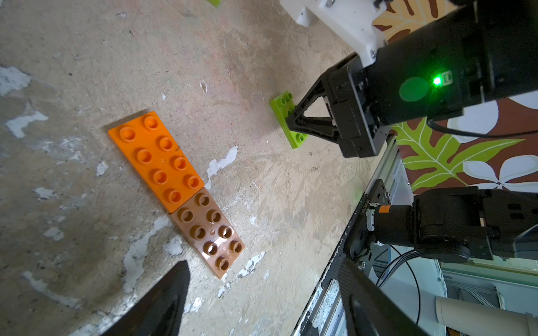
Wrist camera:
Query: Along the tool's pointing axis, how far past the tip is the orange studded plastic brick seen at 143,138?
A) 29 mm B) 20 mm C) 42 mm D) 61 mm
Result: D
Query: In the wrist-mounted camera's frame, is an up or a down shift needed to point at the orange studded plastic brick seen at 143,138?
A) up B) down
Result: A
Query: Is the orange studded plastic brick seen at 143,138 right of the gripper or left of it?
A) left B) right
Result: A
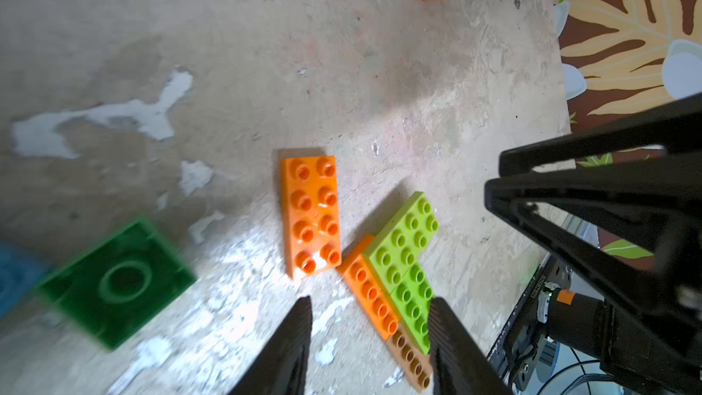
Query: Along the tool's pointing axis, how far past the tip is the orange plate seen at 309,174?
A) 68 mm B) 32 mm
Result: A
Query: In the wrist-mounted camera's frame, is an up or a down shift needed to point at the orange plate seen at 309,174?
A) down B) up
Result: B
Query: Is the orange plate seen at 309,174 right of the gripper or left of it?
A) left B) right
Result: A
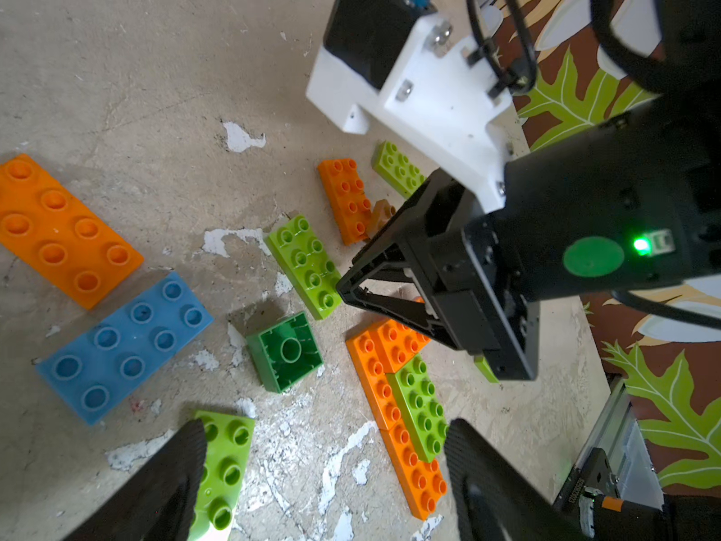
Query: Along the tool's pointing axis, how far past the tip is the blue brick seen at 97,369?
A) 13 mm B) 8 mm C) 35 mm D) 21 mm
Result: C
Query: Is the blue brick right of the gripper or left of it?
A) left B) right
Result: A
